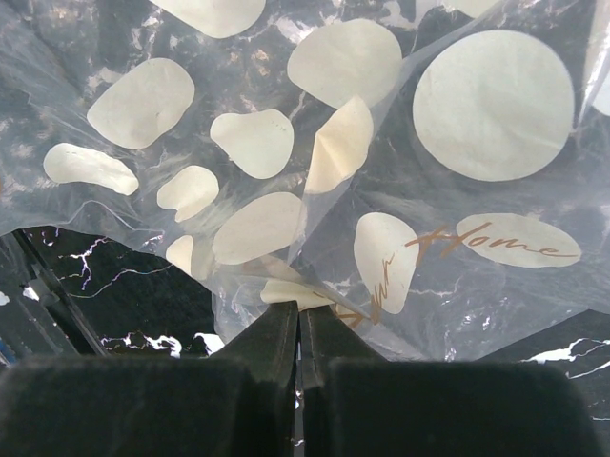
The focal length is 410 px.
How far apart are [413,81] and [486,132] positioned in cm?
3.1

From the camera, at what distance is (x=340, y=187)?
159 millimetres

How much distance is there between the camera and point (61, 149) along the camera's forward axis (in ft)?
0.64

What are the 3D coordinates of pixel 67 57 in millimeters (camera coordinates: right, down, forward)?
(-101, -73, 175)

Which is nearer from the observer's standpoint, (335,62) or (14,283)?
(335,62)

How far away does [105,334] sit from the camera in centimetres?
25.0

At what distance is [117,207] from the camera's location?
0.20m

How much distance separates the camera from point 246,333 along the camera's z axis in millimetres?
93

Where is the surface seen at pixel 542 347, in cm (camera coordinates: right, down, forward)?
(10.3, 5.2, 17.7)

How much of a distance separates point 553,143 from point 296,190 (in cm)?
9.3

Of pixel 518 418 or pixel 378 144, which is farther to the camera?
pixel 378 144

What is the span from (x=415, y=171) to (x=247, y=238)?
73 mm

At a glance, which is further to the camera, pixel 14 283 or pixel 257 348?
pixel 14 283

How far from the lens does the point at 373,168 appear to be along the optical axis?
0.16 m

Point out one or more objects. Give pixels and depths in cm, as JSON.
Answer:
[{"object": "zip-top bag", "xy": [329, 143], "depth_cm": 15.0}]

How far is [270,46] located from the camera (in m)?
0.15

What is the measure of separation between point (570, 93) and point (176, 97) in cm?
14.3

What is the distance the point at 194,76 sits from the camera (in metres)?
0.17
